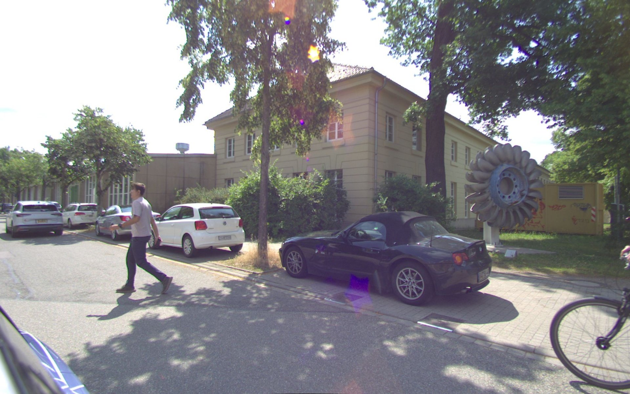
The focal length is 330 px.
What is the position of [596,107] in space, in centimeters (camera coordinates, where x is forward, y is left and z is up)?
(884, -773, 233)

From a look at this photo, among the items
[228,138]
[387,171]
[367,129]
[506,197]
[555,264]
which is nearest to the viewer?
[555,264]

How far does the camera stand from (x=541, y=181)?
9.85 m

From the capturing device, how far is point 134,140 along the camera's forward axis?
1838 centimetres

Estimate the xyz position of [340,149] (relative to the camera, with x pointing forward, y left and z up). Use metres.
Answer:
(17.64, -1.65, 2.43)

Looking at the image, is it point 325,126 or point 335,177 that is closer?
point 325,126

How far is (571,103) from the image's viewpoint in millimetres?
9358

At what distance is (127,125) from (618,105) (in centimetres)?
2214

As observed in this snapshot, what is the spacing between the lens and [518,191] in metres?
9.74

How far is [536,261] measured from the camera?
8.00 m

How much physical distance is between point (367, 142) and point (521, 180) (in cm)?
783

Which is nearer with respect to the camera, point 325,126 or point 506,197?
point 325,126

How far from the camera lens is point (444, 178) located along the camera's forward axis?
16913mm

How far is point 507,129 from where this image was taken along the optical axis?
1969cm

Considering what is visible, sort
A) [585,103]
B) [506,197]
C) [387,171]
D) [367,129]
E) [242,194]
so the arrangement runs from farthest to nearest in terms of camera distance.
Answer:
1. [387,171]
2. [367,129]
3. [242,194]
4. [585,103]
5. [506,197]

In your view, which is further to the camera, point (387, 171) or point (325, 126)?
point (387, 171)

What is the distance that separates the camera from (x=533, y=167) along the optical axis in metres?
9.66

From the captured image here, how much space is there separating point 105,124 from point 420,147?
17.9 m

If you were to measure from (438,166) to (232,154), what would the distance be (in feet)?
50.3

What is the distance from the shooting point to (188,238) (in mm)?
8831

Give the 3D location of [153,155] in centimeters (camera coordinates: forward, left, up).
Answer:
(2285, 1092, 277)

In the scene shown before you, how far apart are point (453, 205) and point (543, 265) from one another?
5564 millimetres

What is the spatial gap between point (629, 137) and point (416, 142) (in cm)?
1282
